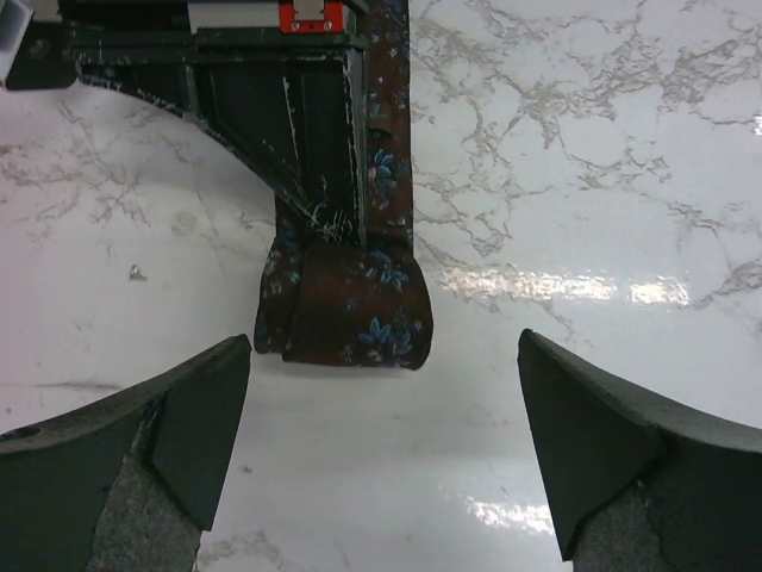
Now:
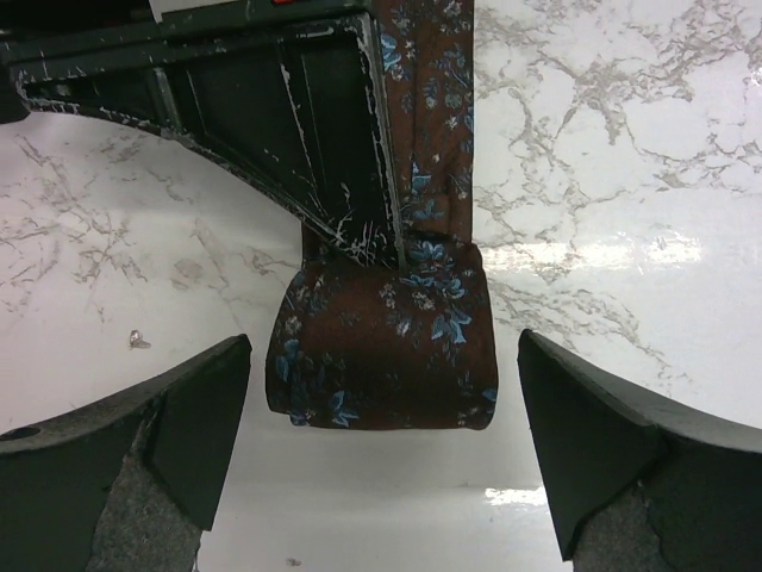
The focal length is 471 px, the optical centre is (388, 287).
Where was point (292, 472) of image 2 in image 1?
[253, 394]
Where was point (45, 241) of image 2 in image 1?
[69, 186]
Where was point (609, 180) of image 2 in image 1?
[540, 177]
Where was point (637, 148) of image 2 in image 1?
[566, 153]
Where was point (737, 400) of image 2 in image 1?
[629, 366]
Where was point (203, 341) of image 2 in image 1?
[191, 279]
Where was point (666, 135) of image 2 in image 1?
[591, 145]
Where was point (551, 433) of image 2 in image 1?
on the gripper
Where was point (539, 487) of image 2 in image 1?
[458, 424]
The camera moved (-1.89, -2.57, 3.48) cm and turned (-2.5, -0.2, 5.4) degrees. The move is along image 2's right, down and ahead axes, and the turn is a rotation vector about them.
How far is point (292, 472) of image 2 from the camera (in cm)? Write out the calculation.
Same point in image 1: (253, 394)
Lens distortion: small
With the camera's turn undone = (253, 394) rotated by (2.5, 0.2, -5.4) degrees = (266, 384)
Disparity in y = 384 − 472 = -88 px
Pixels from centre = 384 − 287 = 97 px
Depth = (focal length × move down − pixels from centre × move ahead) ÷ disparity = (471 × (-2.57) − 97 × 3.48) ÷ (-88) = (-1210.47 − 337.56) ÷ (-88) = -1548.03 ÷ (-88) = 17.6 cm
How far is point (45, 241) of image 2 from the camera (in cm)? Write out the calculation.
Same point in image 1: (69, 186)
Lens distortion: small
With the camera's turn undone = (69, 186) rotated by (2.5, 0.2, -5.4) degrees = (59, 195)
Disparity in y = 195 − 241 = -46 px
Pixels from centre = 195 − 287 = -92 px
Depth = (focal length × move down − pixels from centre × move ahead) ÷ disparity = (471 × (-2.57) − (-92) × 3.48) ÷ (-46) = (-1210.47 − (-320.16)) ÷ (-46) = -890.31 ÷ (-46) = 19.4 cm
